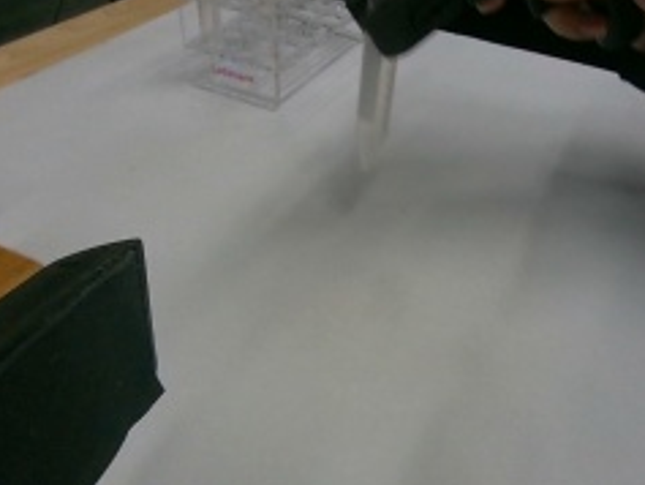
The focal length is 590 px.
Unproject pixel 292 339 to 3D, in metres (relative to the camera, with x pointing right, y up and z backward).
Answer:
(-0.013, -0.046, -0.283)

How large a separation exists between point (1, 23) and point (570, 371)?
225.2 centimetres

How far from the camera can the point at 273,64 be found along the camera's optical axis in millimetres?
429

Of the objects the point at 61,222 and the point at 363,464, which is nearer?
the point at 363,464

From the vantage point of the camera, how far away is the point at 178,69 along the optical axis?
49.3 centimetres

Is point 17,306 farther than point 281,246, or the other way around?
point 281,246

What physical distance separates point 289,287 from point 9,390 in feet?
0.799

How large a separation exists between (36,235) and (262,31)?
20.9 centimetres

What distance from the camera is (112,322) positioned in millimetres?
84

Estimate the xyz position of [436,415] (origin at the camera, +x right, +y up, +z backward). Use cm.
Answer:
(5.0, -7.5, -25.1)

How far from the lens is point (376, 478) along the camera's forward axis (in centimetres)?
23.0

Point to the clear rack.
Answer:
[273, 42]

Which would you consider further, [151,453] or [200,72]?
[200,72]

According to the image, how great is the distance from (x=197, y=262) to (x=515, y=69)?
34.6 cm

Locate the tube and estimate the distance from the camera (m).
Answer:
(379, 64), 0.266 m

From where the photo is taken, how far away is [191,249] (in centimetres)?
33.0

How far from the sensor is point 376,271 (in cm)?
31.8

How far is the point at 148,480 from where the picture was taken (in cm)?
23.1

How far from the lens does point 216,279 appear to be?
31.3 cm
